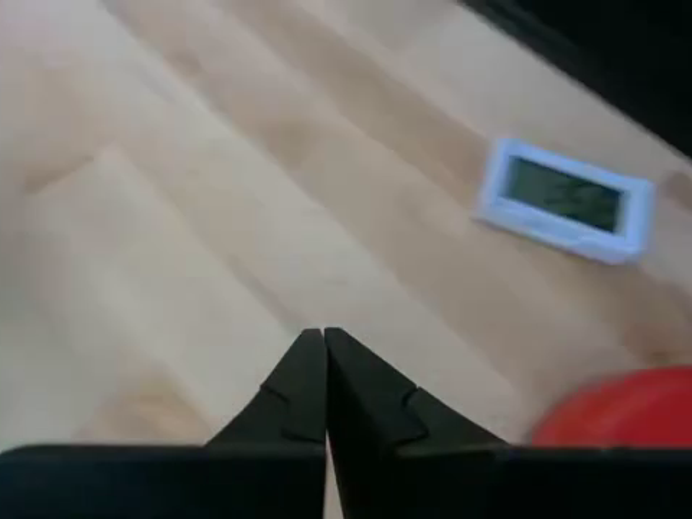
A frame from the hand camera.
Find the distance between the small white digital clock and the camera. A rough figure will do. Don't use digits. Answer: Eighteen centimetres
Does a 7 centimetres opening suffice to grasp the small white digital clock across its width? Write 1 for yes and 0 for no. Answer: 1
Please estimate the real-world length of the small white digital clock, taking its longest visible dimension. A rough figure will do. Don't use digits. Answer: Six centimetres
